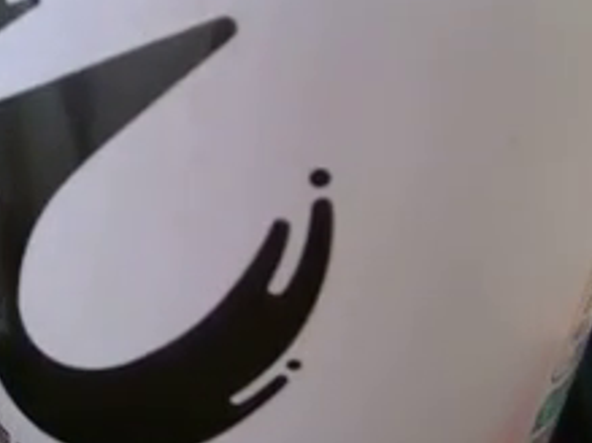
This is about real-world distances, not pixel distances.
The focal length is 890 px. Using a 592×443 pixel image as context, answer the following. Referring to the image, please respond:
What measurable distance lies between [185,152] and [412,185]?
0.052 feet

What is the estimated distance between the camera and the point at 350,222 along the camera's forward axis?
6.4cm

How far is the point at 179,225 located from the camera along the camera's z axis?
0.208 ft

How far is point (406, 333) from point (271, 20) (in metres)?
0.026

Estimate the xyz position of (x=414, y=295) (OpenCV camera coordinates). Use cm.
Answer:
(0.8, 0.6, 6.7)

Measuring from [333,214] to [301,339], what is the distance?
0.034 ft

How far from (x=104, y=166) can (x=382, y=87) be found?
0.020 m

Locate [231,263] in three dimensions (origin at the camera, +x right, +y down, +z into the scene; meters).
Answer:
(-0.005, 0.003, 0.064)

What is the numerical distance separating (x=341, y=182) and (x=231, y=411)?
0.021 metres

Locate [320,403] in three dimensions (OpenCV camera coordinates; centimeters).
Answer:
(0.2, 1.4, 7.0)

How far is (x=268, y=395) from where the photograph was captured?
6.9cm

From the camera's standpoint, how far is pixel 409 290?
0.067 meters

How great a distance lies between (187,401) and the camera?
69 mm

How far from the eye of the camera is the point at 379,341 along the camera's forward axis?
0.068 meters

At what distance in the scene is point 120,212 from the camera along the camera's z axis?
6.4 cm

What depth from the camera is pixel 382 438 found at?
2.84 inches

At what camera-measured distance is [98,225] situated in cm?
6.5
